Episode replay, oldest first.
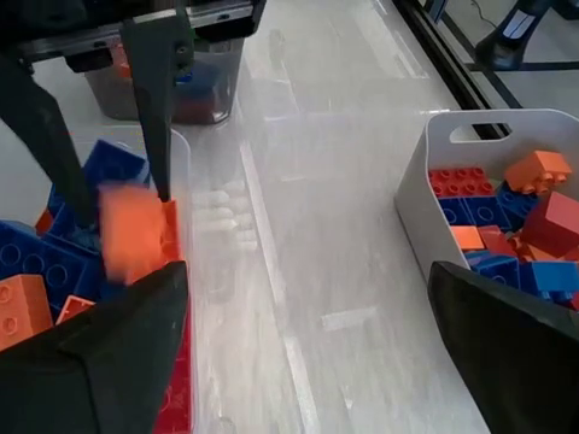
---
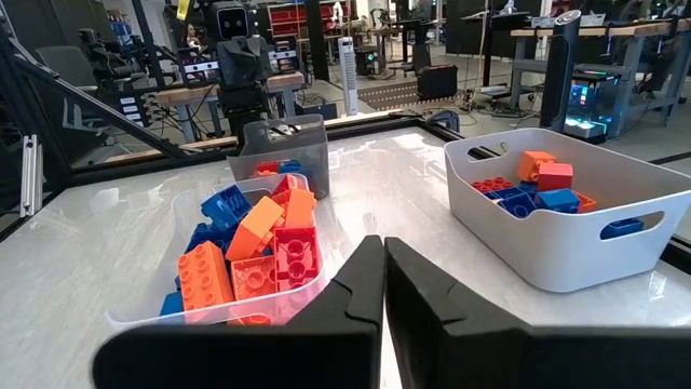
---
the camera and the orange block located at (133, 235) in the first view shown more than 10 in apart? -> Nope
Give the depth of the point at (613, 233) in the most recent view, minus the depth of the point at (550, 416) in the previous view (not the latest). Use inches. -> 8.7 in
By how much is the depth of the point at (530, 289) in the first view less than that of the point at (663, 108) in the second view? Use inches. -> 105.2 in
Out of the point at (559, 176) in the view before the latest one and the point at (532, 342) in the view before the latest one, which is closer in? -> The point at (532, 342) in the view before the latest one
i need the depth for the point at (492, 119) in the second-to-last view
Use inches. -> 12.6 in
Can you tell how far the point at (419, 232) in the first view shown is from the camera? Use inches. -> 12.1 in
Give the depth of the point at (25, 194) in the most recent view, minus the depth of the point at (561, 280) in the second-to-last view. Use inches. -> 12.5 in
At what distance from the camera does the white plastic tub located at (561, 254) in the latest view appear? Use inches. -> 11.0 in
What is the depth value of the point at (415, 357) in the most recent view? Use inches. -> 2.8 in
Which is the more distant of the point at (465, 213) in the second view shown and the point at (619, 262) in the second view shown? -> The point at (465, 213) in the second view shown
